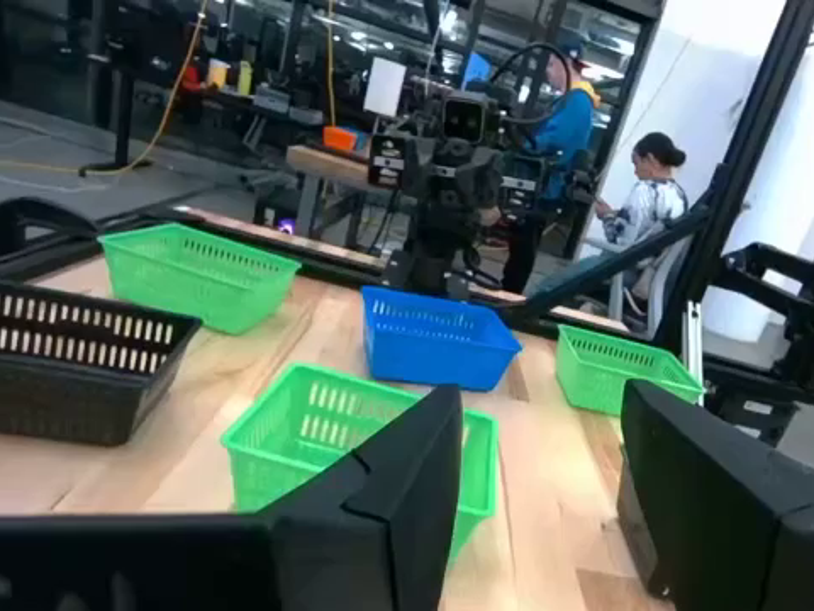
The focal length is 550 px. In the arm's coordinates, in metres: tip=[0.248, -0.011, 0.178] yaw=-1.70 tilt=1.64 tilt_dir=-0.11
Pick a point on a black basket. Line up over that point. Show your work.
Black basket: at (61, 348)
Where the gripper would land: below the image
Gap right in the image ≈ -0.283 m
Gap up in the image ≈ 0.270 m
Image right, in the arm's axes = (cos(yaw), sin(yaw)) = (cos(-1.70), sin(-1.70)) = (-0.129, -0.992)
Image up, in the arm's axes = (-sin(yaw), cos(yaw)) = (0.992, -0.129)
Move = gap right · image right + gap up · image up = -0.283 · (-0.129, -0.992) + 0.270 · (0.992, -0.129) = (0.304, 0.246) m
Goal = tip + move = (0.248, -0.011) + (0.304, 0.246) = (0.552, 0.235) m
Distance to move = √(0.304² + 0.246²) = 0.391 m
Lined up before moving (within 0.02 m)? 0.391 ≥ 0.02, so no
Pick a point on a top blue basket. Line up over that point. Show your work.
Top blue basket: at (438, 340)
Where the gripper would land: below the image
Gap right in the image ≈ -0.022 m
Gap up in the image ≈ 0.396 m
Image right, in the arm's axes = (cos(yaw), sin(yaw)) = (cos(-1.70), sin(-1.70)) = (-0.129, -0.992)
Image up, in the arm's axes = (-sin(yaw), cos(yaw)) = (0.992, -0.129)
Move = gap right · image right + gap up · image up = -0.022 · (-0.129, -0.992) + 0.396 · (0.992, -0.129) = (0.396, -0.029) m
Goal = tip + move = (0.248, -0.011) + (0.396, -0.029) = (0.644, -0.040) m
Distance to move = √(0.396² + (-0.029)²) = 0.397 m
Lined up before moving (within 0.02 m)? 0.397 ≥ 0.02, so no
